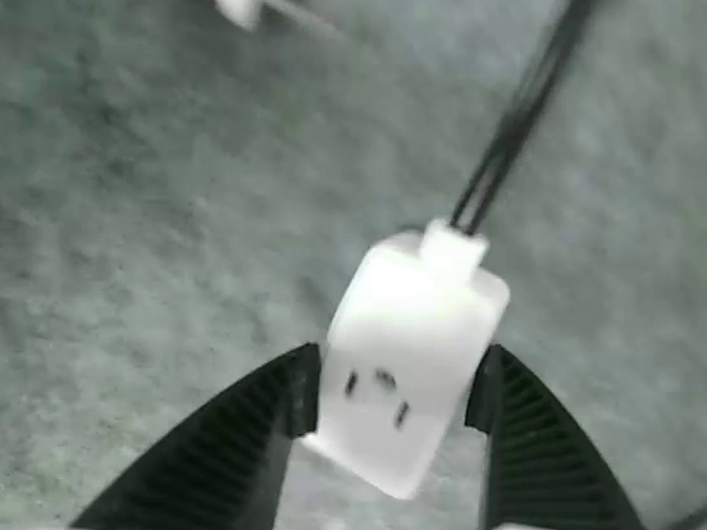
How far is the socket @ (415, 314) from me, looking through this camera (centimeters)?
Around 11.4 centimeters
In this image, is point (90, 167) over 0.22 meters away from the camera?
No
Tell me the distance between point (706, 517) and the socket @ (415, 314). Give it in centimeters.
Around 10.7 centimeters
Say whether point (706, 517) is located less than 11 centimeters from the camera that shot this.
No
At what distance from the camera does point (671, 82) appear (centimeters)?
Around 10.7 centimeters
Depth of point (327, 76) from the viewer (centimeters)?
Around 10.8 centimeters
